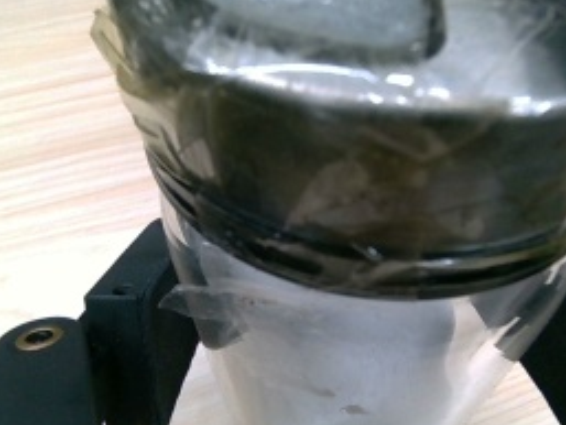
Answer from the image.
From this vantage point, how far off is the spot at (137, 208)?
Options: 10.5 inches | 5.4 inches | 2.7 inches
10.5 inches
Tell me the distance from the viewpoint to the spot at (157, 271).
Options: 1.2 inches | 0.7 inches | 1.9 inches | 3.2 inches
3.2 inches
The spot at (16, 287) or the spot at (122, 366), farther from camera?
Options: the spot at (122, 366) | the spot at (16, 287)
the spot at (16, 287)
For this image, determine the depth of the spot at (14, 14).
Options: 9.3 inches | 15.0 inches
15.0 inches
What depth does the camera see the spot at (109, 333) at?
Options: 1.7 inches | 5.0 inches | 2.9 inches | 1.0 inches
2.9 inches
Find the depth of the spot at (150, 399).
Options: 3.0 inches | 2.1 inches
3.0 inches
